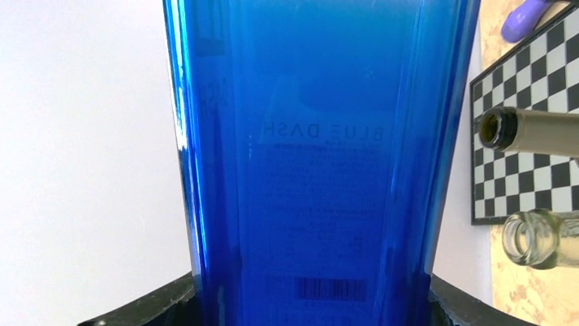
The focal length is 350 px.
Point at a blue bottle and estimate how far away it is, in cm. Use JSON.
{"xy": [320, 81], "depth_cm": 7.2}
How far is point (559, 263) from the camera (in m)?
0.18
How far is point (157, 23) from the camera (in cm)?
63.6
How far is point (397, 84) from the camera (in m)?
0.07
